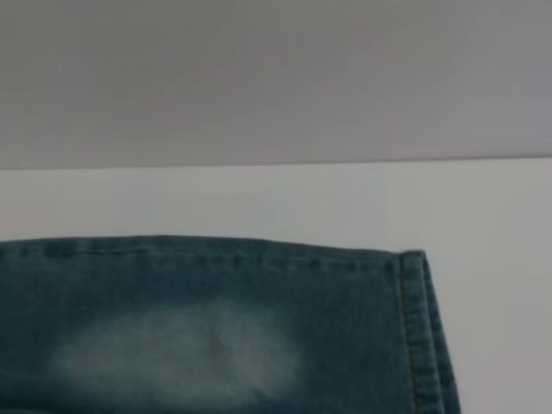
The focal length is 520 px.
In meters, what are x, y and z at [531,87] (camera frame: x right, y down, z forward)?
(0.198, -0.096, 0.418)

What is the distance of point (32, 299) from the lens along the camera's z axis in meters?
0.398

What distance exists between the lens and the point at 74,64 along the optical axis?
424 millimetres

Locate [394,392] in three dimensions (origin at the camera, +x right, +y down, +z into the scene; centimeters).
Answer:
(6.9, 11.2, 32.0)

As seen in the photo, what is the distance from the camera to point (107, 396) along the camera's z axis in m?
0.333

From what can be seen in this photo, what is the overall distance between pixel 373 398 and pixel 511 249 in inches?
6.46

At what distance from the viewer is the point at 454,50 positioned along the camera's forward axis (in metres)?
0.400

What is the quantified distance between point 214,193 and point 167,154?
0.064m

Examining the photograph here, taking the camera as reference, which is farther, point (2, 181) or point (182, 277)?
point (2, 181)

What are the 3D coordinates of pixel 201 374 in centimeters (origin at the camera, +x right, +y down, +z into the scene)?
(-5.2, 10.8, 34.0)

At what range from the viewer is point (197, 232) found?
442 millimetres

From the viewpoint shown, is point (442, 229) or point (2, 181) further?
point (2, 181)

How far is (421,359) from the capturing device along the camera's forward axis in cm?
33.5

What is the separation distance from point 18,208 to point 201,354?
25.3 centimetres

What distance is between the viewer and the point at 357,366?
0.335m

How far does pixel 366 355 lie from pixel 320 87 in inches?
8.52

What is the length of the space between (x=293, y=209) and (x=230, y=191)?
0.213 ft

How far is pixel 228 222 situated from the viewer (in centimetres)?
44.8

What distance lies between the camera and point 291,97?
43.9 cm

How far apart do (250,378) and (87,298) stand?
0.481 ft

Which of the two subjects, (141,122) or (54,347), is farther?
(141,122)
